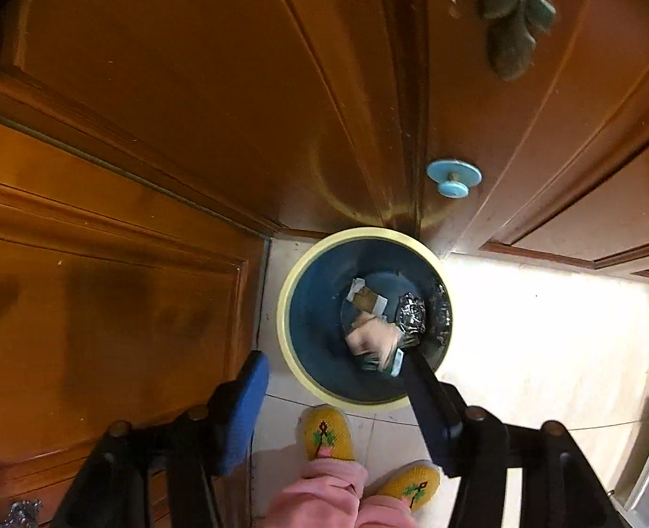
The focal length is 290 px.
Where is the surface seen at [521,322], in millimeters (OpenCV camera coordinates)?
(406, 115, 485)

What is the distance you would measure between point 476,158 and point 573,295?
55.7cm

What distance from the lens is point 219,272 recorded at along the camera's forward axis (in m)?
0.467

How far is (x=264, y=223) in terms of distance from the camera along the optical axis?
496 mm

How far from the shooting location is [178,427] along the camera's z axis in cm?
6.6

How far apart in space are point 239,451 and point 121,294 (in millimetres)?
296

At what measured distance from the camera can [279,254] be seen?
0.630 m

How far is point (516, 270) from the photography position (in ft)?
1.632

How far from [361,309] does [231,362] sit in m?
0.281

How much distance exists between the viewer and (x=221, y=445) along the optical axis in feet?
0.215

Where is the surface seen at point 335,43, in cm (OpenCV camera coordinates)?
(0.3, -9.0, 9.2)

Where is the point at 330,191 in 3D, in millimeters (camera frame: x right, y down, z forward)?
(6, -74, 287)

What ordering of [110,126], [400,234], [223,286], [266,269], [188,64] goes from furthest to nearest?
[266,269], [223,286], [400,234], [110,126], [188,64]

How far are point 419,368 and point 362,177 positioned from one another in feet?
0.576

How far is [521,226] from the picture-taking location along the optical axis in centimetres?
29.3

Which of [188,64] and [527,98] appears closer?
[527,98]

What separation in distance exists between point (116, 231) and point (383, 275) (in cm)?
46.9

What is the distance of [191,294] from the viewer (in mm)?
404

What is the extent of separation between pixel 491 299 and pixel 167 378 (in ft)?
1.961

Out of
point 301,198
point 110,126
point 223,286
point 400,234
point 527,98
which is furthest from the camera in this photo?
point 223,286

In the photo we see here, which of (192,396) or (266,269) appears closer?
(192,396)

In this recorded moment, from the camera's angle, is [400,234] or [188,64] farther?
[400,234]

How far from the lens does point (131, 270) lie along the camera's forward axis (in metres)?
0.292
